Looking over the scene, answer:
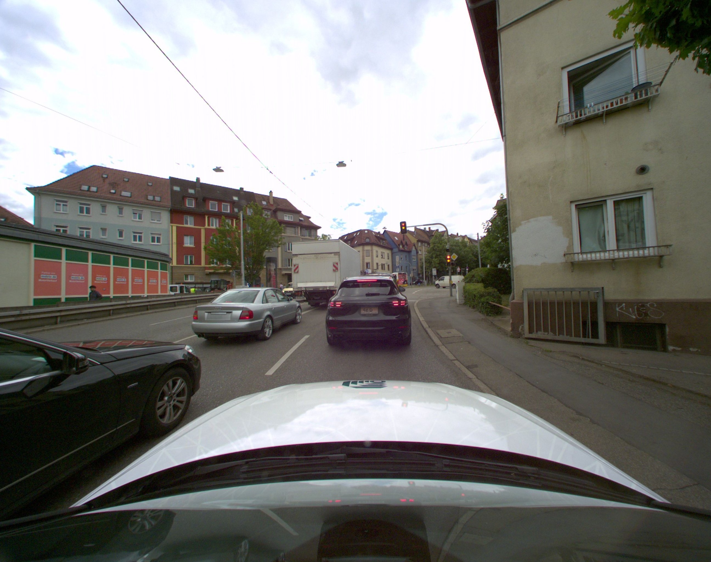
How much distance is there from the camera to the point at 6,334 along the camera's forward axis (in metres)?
1.65

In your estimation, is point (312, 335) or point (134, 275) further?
point (134, 275)

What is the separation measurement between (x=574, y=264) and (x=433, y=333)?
3440 millimetres

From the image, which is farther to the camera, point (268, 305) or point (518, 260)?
point (268, 305)

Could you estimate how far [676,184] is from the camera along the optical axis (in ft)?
16.1

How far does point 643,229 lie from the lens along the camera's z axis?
5165 millimetres

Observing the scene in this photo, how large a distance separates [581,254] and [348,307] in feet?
16.7

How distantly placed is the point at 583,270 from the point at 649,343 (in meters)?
1.73

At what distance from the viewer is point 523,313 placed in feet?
19.9

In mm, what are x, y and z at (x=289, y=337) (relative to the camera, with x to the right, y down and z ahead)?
(-1908, 1539, 7194)

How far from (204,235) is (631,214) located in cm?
5176

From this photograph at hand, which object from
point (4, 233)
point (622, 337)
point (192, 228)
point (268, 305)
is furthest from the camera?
point (192, 228)

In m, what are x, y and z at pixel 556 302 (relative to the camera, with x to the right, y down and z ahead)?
(4.27, 0.50, 5.79)

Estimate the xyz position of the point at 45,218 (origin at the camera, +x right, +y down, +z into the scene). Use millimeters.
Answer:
(-41238, -7921, 34775)

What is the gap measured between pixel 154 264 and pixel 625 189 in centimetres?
2268

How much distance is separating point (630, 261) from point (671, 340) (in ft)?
5.03

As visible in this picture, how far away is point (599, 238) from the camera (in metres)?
5.59

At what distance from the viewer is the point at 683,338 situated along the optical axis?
187 inches

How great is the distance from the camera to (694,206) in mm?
4784

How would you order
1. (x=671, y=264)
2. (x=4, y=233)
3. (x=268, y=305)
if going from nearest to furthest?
(x=671, y=264)
(x=268, y=305)
(x=4, y=233)

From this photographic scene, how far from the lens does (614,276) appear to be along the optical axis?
5.36 metres

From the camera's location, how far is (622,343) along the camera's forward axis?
536 cm

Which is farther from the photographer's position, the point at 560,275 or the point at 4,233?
the point at 4,233
